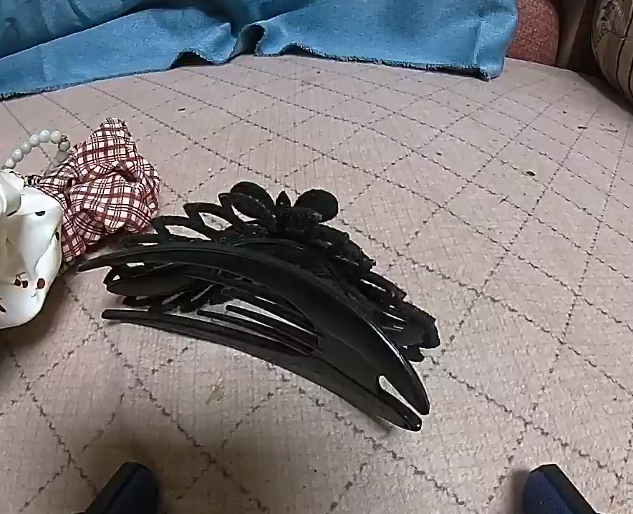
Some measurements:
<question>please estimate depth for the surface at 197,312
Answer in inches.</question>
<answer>5.5 inches</answer>
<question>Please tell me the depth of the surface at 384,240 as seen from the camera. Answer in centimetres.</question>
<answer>17.0 centimetres</answer>
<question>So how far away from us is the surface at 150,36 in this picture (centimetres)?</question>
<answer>37.2 centimetres</answer>
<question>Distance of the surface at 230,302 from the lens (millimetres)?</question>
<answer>140 millimetres</answer>
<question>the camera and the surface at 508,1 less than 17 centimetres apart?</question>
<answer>no</answer>
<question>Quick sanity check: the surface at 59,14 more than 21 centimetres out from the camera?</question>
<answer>yes</answer>
